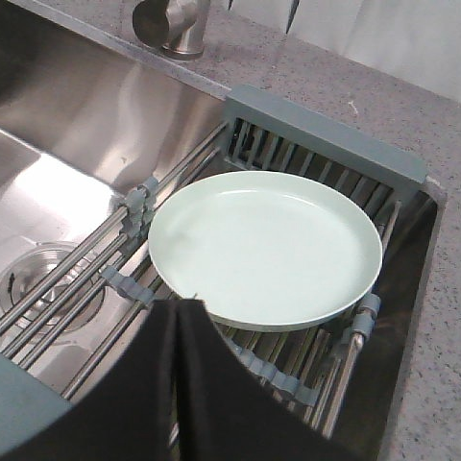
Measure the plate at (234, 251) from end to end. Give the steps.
Physical size ≈ 16.7 cm
Edges: (149, 251), (381, 251)
Size in the image = 381 - 149 = 232 px
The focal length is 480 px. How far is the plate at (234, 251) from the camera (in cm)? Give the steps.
Distance from the camera = focal length · physical size / size in the image = 480 · 16.7 / 232 = 34.6 cm
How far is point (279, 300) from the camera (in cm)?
33.6
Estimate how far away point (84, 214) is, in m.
0.567
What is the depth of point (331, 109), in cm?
45.7
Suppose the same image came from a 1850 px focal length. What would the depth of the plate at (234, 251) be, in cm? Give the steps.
Distance from the camera = focal length · physical size / size in the image = 1850 · 16.7 / 232 = 133.2 cm
